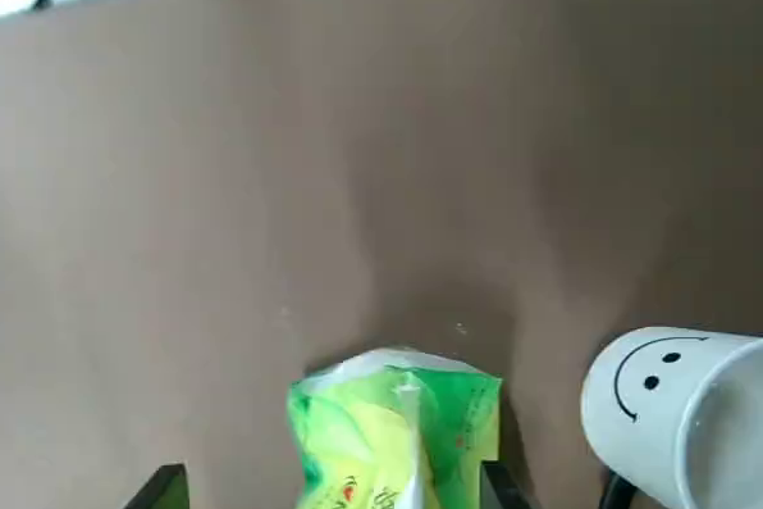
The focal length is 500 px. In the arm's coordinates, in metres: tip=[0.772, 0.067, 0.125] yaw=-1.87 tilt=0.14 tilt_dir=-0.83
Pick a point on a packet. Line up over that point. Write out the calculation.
Packet: pixel (396, 471)
Spot straight below the gripper: (336, 419)
Offset right in the picture ≈ 0.023 m
Offset up in the picture ≈ -0.016 m
Picture right, in the arm's axes = (cos(yaw), sin(yaw)) = (cos(-1.87), sin(-1.87)) = (-0.295, -0.956)
Picture up, in the arm's axes = (-sin(yaw), cos(yaw)) = (0.956, -0.295)
Move = offset right * picture right + offset up * picture up = 0.023 * (-0.295, -0.956) + (-0.016) * (0.956, -0.295) = (-0.022, -0.017) m
Goal = tip + move = (0.772, 0.067) + (-0.022, -0.017) = (0.750, 0.050) m
Length of the move = sqrt((-0.022)^2 + (-0.017)^2) = 0.028 m
Already lined up (within 0.02 m)? 0.028 >= 0.02, so no
